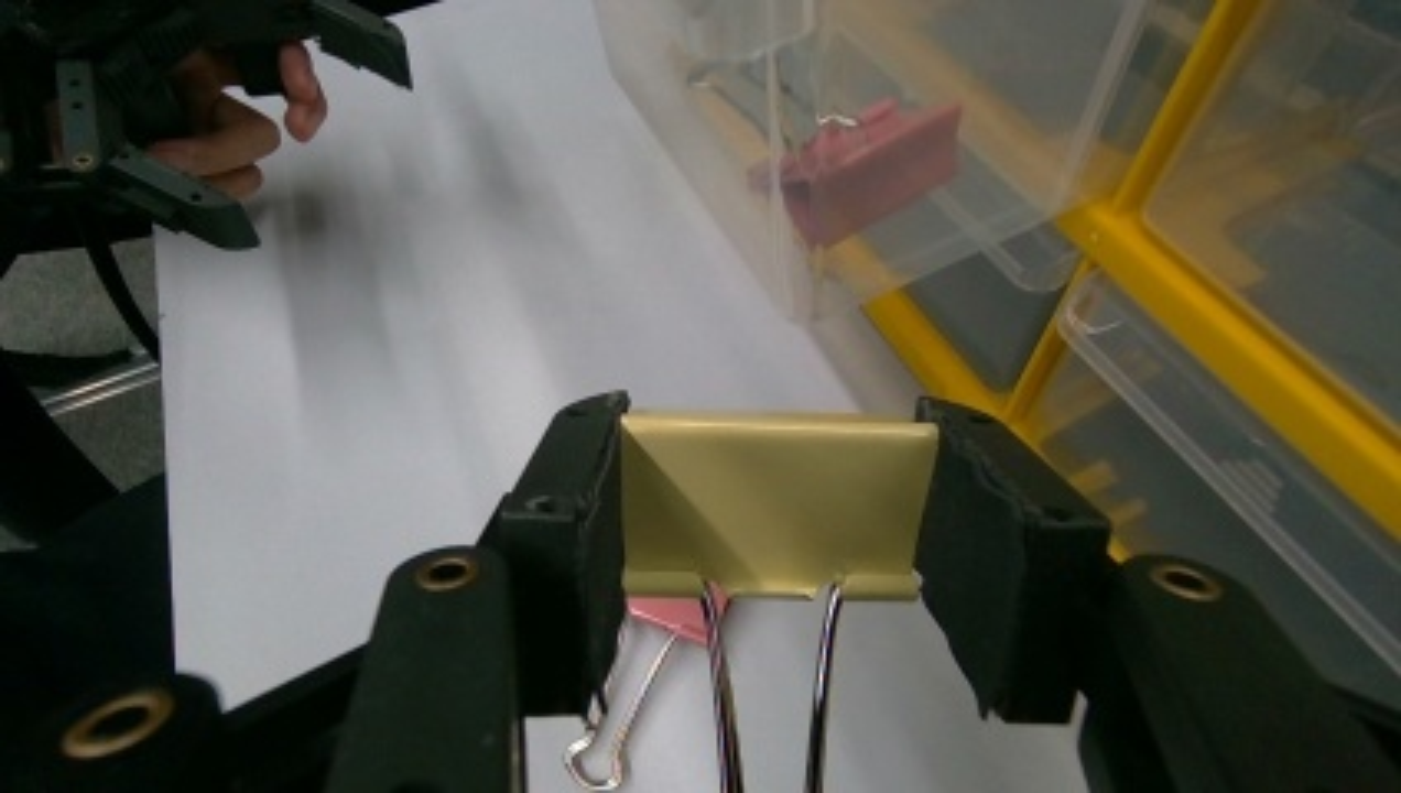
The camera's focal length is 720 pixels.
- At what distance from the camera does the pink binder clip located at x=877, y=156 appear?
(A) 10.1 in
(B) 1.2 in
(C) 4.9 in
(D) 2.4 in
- (C) 4.9 in
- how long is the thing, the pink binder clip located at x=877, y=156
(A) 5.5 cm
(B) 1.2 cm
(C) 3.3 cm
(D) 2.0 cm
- (C) 3.3 cm
